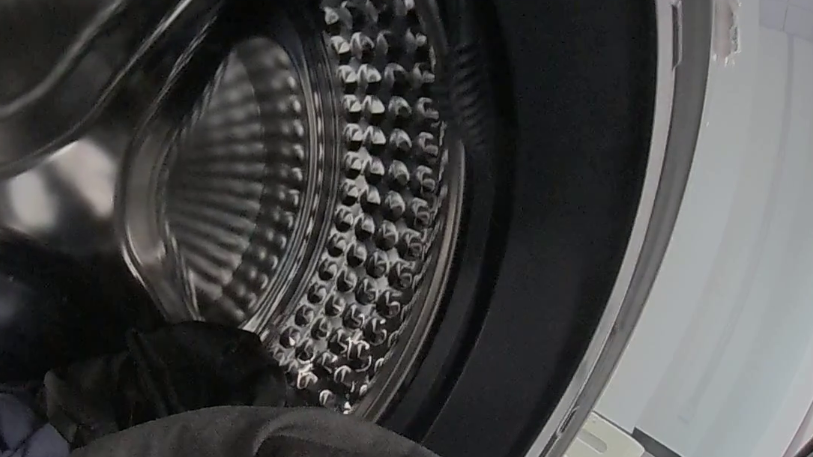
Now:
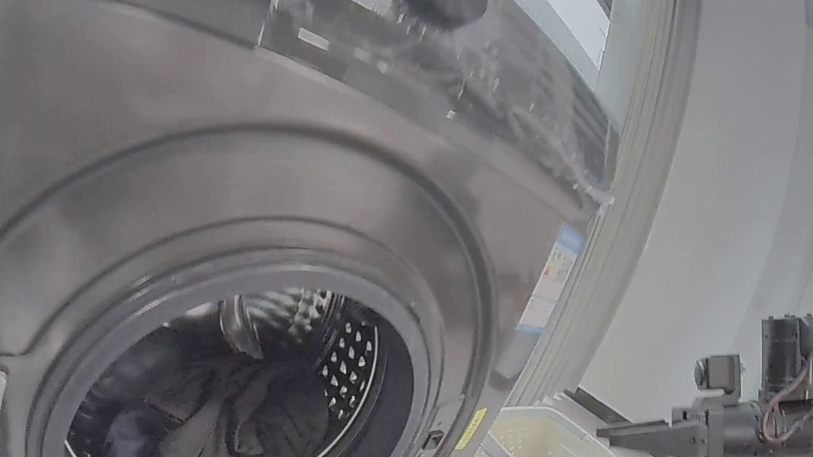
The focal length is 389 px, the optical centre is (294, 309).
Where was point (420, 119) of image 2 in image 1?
out of view
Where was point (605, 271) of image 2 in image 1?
hidden
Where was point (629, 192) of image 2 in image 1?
hidden
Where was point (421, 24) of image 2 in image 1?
out of view
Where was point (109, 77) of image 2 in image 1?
out of view
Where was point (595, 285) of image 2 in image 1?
hidden
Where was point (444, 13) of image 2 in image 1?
out of view
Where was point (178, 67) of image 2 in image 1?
out of view
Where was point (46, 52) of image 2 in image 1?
out of view
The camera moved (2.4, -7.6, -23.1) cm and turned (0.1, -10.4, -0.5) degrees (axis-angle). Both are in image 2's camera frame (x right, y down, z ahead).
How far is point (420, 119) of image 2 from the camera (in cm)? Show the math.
Same point in image 1: out of view, so can't triangulate
Depth by eye ≈ 19.7 cm
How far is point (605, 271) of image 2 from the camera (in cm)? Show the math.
Same point in image 1: hidden, so can't triangulate
Depth by eye ≈ 157.1 cm
